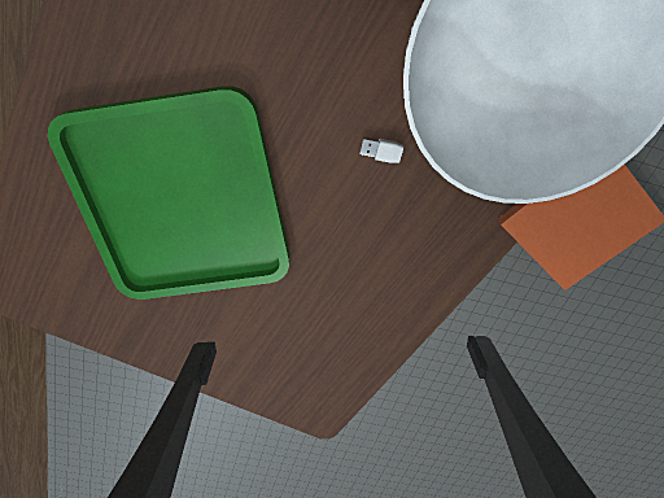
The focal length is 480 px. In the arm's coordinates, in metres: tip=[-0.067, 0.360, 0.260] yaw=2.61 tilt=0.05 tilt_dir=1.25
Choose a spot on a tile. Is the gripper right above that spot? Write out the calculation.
Tile: at (584, 226)
Spot straight below the gripper: (330, 135)
Error right in the picture ≈ 0.204 m
Error up in the picture ≈ -0.076 m
Picture right, in the arm's axes = (cos(yaw), sin(yaw)) = (cos(2.61), sin(2.61)) = (-0.862, 0.507)
Picture up, in the arm's axes = (-sin(yaw), cos(yaw)) = (-0.507, -0.862)
Move = error right × picture right + error up × picture up = 0.204 × (-0.862, 0.507) + (-0.076) × (-0.507, -0.862) = (-0.137, 0.169) m
Target = tip + move = (-0.067, 0.360) + (-0.137, 0.169) = (-0.204, 0.529) m
Distance to move = √((-0.137)² + 0.169²) = 0.218 m
Lined up (within 0.02 m)? 0.218 ≥ 0.02, so no
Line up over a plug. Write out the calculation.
Plug: at (381, 149)
Spot straight below the gripper: (330, 135)
Error right in the picture ≈ 0.038 m
Error up in the picture ≈ -0.009 m
Picture right, in the arm's axes = (cos(yaw), sin(yaw)) = (cos(2.61), sin(2.61)) = (-0.862, 0.507)
Picture up, in the arm's axes = (-sin(yaw), cos(yaw)) = (-0.507, -0.862)
Move = error right × picture right + error up × picture up = 0.038 × (-0.862, 0.507) + (-0.009) × (-0.507, -0.862) = (-0.028, 0.027) m
Target = tip + move = (-0.067, 0.360) + (-0.028, 0.027) = (-0.095, 0.387) m
Distance to move = √((-0.028)² + 0.027²) = 0.039 m
Lined up already (within 0.02 m)? 0.039 ≥ 0.02, so no
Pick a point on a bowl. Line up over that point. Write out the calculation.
Bowl: at (533, 91)
Spot straight below the gripper: (330, 135)
Error right in the picture ≈ 0.144 m
Error up in the picture ≈ 0.030 m
Picture right, in the arm's axes = (cos(yaw), sin(yaw)) = (cos(2.61), sin(2.61)) = (-0.862, 0.507)
Picture up, in the arm's axes = (-sin(yaw), cos(yaw)) = (-0.507, -0.862)
Move = error right × picture right + error up × picture up = 0.144 × (-0.862, 0.507) + 0.030 × (-0.507, -0.862) = (-0.139, 0.047) m
Target = tip + move = (-0.067, 0.360) + (-0.139, 0.047) = (-0.206, 0.407) m
Distance to move = √((-0.139)² + 0.047²) = 0.147 m
Lined up already (within 0.02 m)? 0.147 ≥ 0.02, so no
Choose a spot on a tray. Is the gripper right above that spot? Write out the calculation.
Tray: at (175, 191)
Spot straight below the gripper: (330, 135)
Error right in the picture ≈ -0.120 m
Error up in the picture ≈ -0.040 m
Picture right, in the arm's axes = (cos(yaw), sin(yaw)) = (cos(2.61), sin(2.61)) = (-0.862, 0.507)
Picture up, in the arm's axes = (-sin(yaw), cos(yaw)) = (-0.507, -0.862)
Move = error right × picture right + error up × picture up = -0.120 × (-0.862, 0.507) + (-0.040) × (-0.507, -0.862) = (0.124, -0.026) m
Target = tip + move = (-0.067, 0.360) + (0.124, -0.026) = (0.057, 0.334) m
Distance to move = √(0.124² + (-0.026)²) = 0.127 m
Lined up (within 0.02 m)? 0.127 ≥ 0.02, so no
